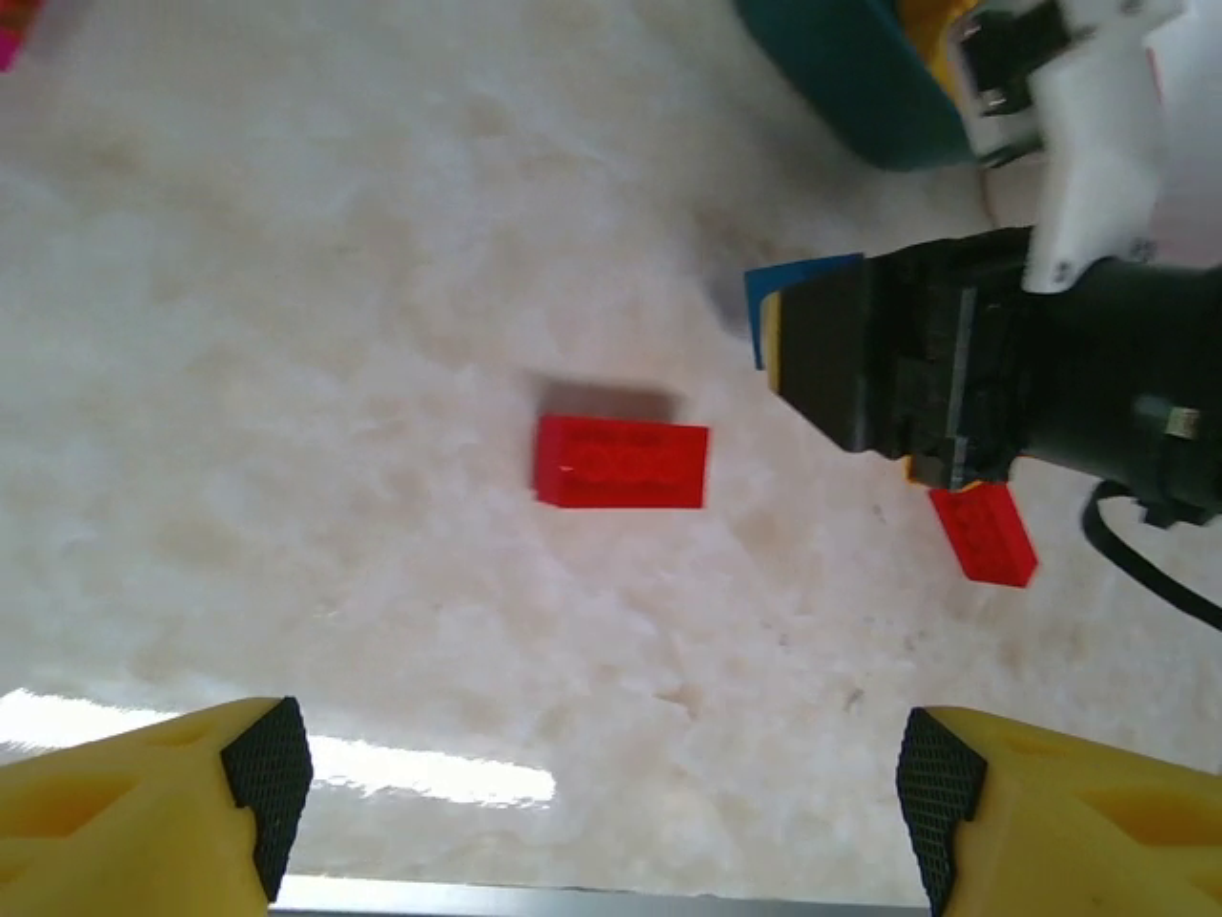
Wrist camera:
<question>The red lego at (596, 463): how wide? Measure in millimetres.</question>
<answer>approximately 31 mm</answer>
<question>Determine the length of the red lego at (596, 463). Measure in millimetres.</question>
<answer>approximately 65 mm</answer>
